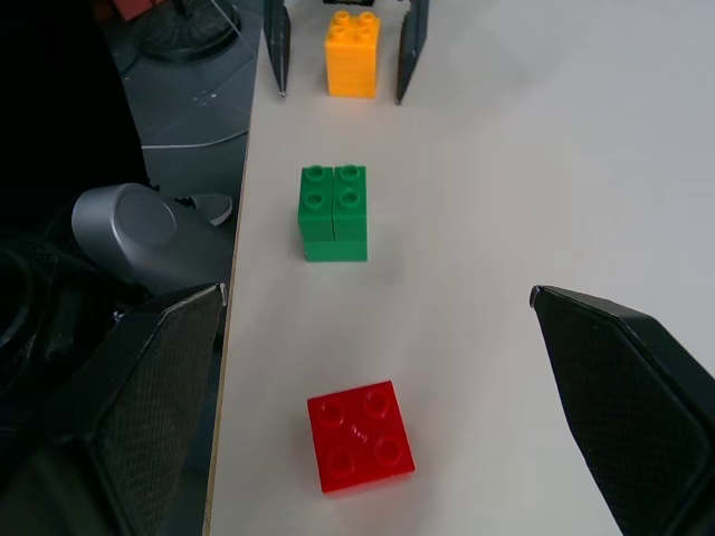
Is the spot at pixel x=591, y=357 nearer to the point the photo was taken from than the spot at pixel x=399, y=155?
yes
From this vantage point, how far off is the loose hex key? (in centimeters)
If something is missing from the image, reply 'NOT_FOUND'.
NOT_FOUND
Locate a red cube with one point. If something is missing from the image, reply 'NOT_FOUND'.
x=360, y=433
